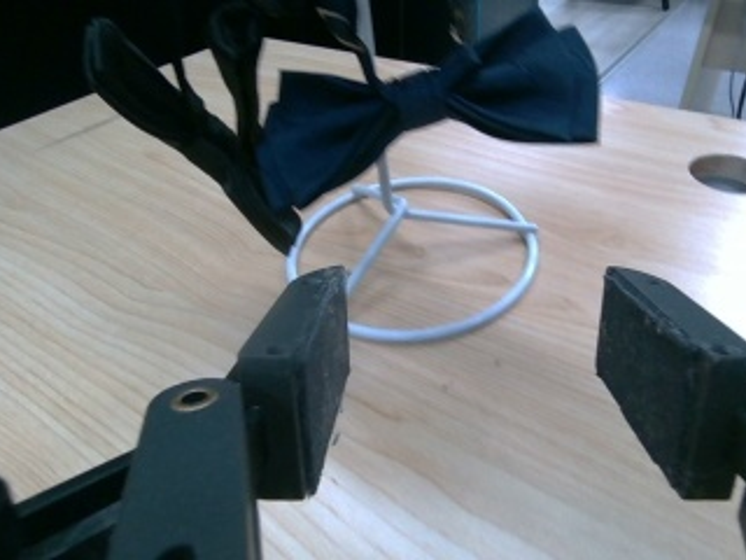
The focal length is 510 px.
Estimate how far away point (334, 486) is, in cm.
18.5
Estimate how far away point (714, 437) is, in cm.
7.2
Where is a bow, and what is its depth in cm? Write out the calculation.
Location: (514, 85)
Opposite edges: (267, 118), (585, 46)
Apparent size = √((585 − 267)² + (118 − 46)²) = 326 px
Real size ≈ 11.1 cm
Distance from the camera = focal length × real size / apparent size = 510 × 11.1 / 326 = 17.4 cm
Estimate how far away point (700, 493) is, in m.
0.075
